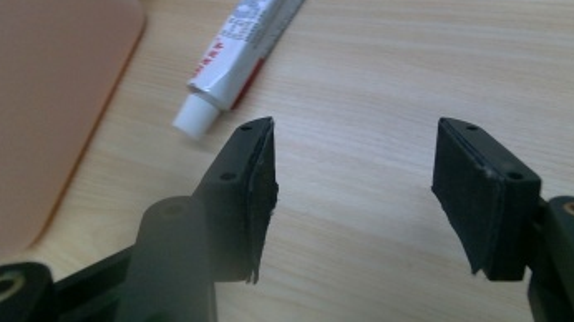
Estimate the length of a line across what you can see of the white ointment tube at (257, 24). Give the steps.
Actual span: about 2.4 cm
Endpoints: (234, 9), (277, 37)
Apparent span = sqrt((277 - 234)^2 + (37 - 9)^2) = 51 px
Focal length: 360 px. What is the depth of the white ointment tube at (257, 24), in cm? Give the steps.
Distance from the camera = focal length * actual span / apparent span = 360 * 2.4 / 51 = 16.9 cm
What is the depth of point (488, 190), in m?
0.072
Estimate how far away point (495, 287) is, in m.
0.125
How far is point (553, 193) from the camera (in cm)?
13.2
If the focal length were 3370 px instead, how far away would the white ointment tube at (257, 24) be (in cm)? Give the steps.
Distance from the camera = focal length * actual span / apparent span = 3370 * 2.4 / 51 = 158.6 cm
